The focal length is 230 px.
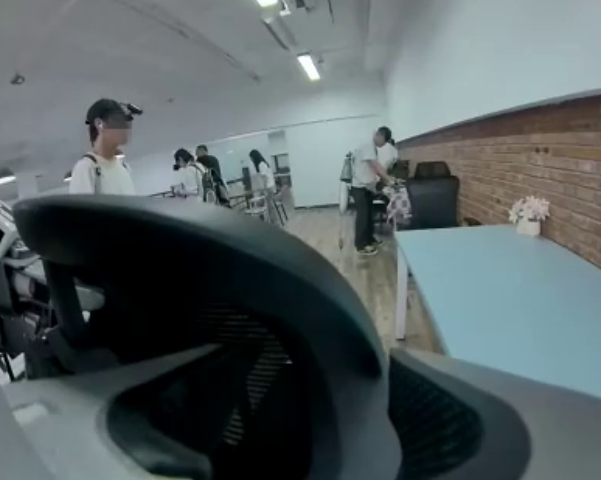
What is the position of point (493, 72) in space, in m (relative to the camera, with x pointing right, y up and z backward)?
(1.117, 0.982, -0.960)

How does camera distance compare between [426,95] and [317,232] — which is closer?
[426,95]

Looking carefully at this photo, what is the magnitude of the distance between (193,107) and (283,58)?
2.184 meters

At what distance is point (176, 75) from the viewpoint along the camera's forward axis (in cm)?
363.7

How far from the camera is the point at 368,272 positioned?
2.478m

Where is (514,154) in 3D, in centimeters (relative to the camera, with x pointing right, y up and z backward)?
(131.6, 52.6, -109.7)

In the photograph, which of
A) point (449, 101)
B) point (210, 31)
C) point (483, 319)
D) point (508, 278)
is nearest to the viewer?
point (483, 319)

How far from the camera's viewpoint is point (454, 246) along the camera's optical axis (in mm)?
1004

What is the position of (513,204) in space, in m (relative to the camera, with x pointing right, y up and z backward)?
(1.347, 0.224, -1.178)

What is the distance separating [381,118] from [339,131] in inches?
38.35

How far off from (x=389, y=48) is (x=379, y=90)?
122.6cm

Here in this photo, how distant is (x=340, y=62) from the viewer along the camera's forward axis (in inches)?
157.43

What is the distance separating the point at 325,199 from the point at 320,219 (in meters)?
0.931

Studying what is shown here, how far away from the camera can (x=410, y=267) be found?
2.931ft

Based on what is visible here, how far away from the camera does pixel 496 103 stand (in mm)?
1023

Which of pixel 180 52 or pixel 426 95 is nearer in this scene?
pixel 426 95

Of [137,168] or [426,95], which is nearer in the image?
[426,95]

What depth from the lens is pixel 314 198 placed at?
553.5 cm

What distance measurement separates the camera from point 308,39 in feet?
9.681

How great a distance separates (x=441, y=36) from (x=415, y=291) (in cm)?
228.3

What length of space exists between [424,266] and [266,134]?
16.493 feet

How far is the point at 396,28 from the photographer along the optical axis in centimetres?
256.9

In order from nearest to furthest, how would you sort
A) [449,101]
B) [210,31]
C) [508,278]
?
1. [508,278]
2. [449,101]
3. [210,31]
